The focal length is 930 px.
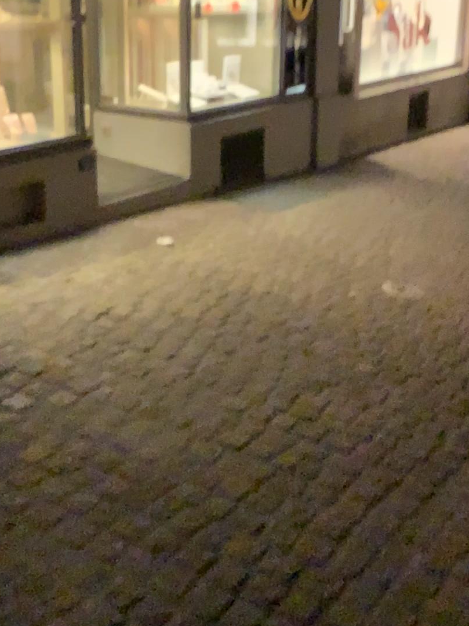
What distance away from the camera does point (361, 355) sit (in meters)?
3.82

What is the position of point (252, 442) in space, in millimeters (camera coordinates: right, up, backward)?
(59, -412, -3043)

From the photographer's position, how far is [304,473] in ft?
9.50

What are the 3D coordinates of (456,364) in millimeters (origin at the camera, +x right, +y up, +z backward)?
(912, -210, -3830)

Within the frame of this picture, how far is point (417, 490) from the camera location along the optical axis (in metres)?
2.84

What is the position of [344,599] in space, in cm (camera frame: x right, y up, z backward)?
(27, -69, -233)

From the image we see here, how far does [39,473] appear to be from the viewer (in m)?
2.76

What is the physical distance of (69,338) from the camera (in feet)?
12.3

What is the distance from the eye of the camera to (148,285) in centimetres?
439

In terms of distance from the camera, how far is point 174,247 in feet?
16.4

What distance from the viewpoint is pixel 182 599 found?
2.29 m

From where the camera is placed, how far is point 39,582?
230 centimetres
